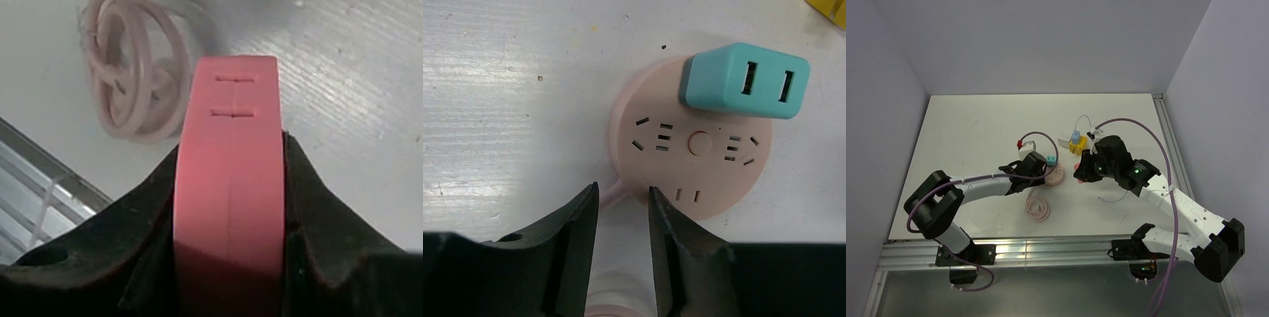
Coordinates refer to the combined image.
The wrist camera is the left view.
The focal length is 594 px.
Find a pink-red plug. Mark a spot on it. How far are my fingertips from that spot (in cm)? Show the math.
Where the fingertips would meet: at (240, 147), depth ≈ 14.9 cm
Pink-red plug: at (232, 229), depth ≈ 8.8 cm
Forward = object depth − fingertip depth = 8.8 − 14.9 = -6.1 cm
Right of the fingertips ≈ 0.1 cm
Down from the fingertips ≈ 0.5 cm
Distance = √(forward² + right² + down²) = √((-6.1)² + 0.1² + 0.5²) = 6.1 cm
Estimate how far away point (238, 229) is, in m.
0.088
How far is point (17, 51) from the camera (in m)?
0.416
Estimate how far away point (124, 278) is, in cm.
6.4
